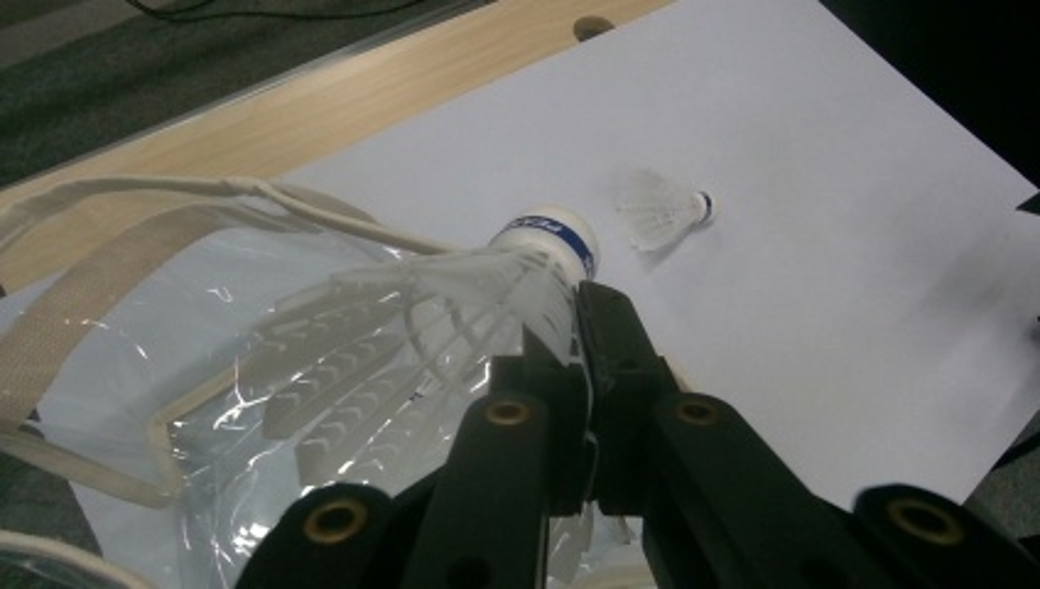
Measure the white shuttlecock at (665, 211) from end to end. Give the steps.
Real size ~ 6.5 cm
Edge pixels: (644, 172), (680, 236)
Size in the image = sqrt((680 - 644)**2 + (236 - 172)**2) = 73 px
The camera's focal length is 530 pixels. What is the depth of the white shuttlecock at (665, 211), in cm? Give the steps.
Distance = focal length * real size / size in the image = 530 * 6.5 / 73 = 47.2 cm
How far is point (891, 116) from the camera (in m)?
0.541
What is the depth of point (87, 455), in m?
0.255
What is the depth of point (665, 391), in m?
0.080
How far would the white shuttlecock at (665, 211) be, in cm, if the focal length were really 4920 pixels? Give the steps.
Distance = focal length * real size / size in the image = 4920 * 6.5 / 73 = 438.1 cm
